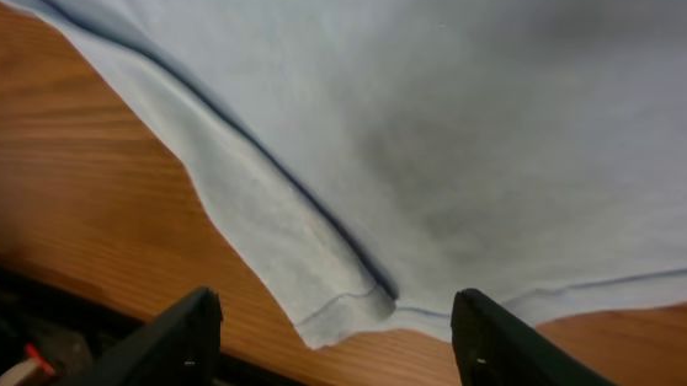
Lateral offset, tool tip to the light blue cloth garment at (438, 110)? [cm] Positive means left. -4.0
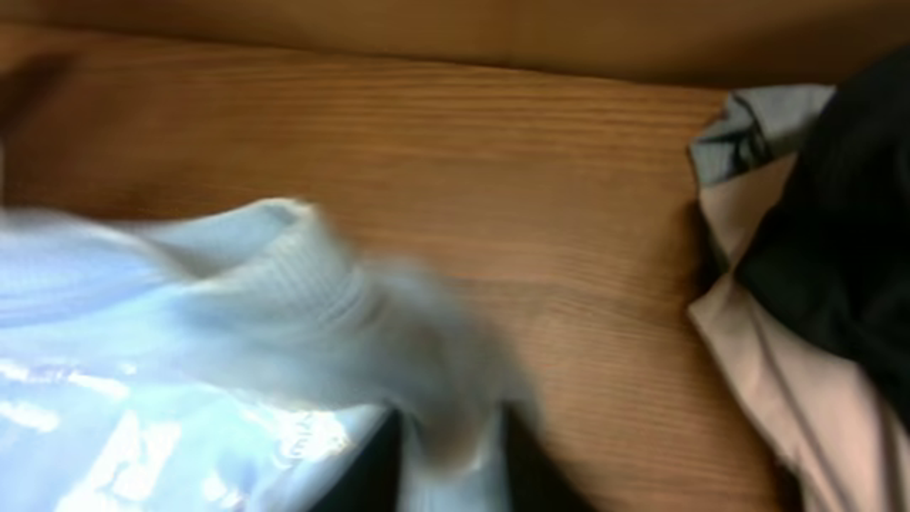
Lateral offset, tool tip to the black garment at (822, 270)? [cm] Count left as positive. -13.6
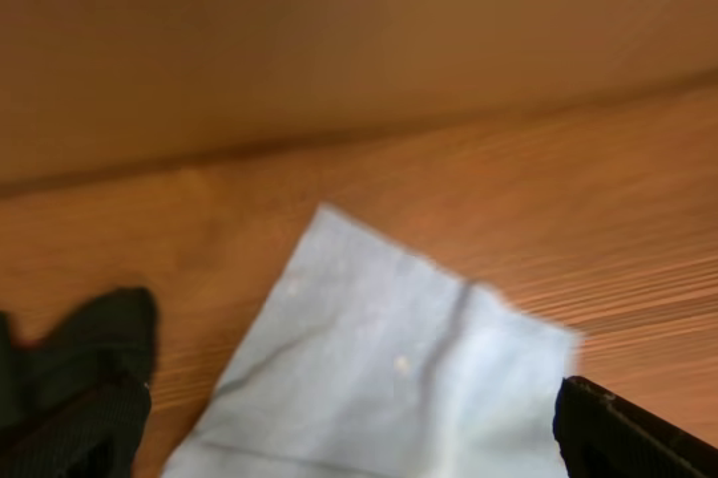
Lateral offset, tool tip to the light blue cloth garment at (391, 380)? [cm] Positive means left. -2.6
